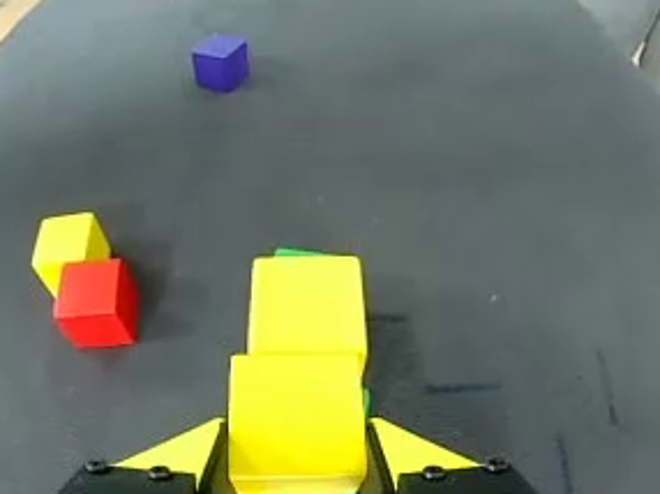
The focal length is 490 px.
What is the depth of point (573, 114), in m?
0.332
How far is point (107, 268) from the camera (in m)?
0.206
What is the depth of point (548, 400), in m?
0.197
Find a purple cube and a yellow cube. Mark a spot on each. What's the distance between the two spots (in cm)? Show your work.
Purple cube: at (220, 58), depth ≈ 31.9 cm
Yellow cube: at (296, 416), depth ≈ 10.2 cm
Offset across the image ≈ 18.1 cm
Depth offset = 31.9 - 10.2 = 21.7 cm
Straight-line distance = √(offset across the image² + depth offset²) = √(18.1² + 21.7²) = 28.3 cm
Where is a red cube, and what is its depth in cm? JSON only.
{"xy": [98, 305], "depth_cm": 19.5}
